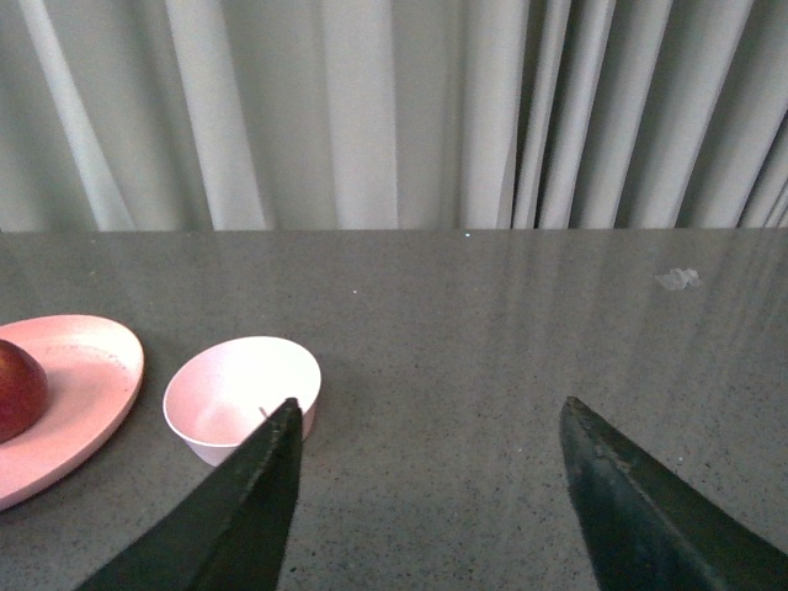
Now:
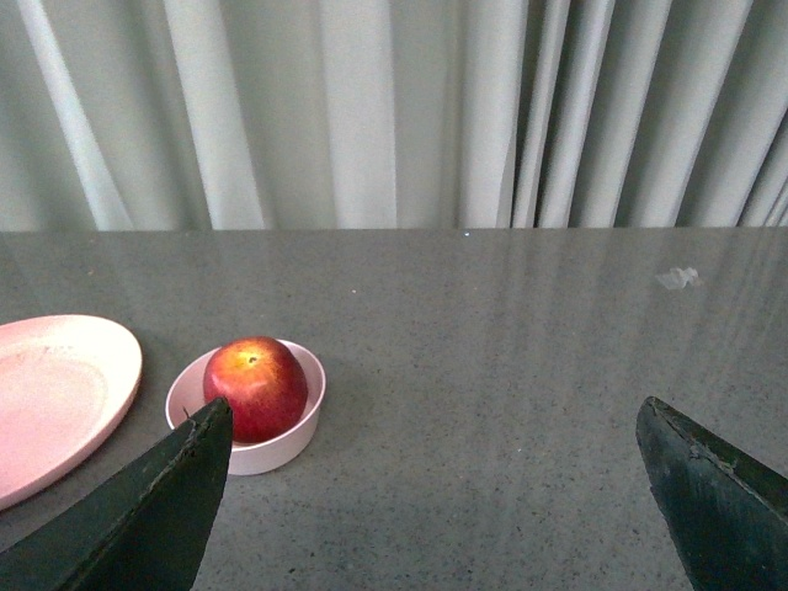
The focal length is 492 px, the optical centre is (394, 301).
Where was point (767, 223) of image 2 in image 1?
[767, 224]
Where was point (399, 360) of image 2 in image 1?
[400, 360]
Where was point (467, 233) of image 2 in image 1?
[467, 234]
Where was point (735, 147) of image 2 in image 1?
[735, 148]
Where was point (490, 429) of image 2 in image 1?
[491, 429]
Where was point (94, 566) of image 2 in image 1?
on the gripper
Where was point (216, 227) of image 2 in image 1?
[217, 227]
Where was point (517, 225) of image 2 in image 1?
[518, 226]
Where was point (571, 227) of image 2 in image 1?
[572, 228]
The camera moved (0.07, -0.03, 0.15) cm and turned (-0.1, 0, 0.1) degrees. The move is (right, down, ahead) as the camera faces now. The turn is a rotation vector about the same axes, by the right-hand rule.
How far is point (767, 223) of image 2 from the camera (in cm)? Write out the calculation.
Same point in image 1: (767, 224)
Lens distortion: small
With the camera's turn undone = (767, 224) rotated by (0.1, 0, -0.1) degrees = (767, 222)
Shift in y = 222 - 223 = -1 px, too small to triangulate
Depth by eye ≈ 70.6 cm
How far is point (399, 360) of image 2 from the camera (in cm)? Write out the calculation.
Same point in image 1: (400, 360)
Lens distortion: small
With the camera's turn undone = (400, 360) rotated by (0.1, 0, -0.1) degrees = (400, 359)
Shift in x = 400 - 399 = 1 px, too small to triangulate
Depth by eye ≈ 47.3 cm
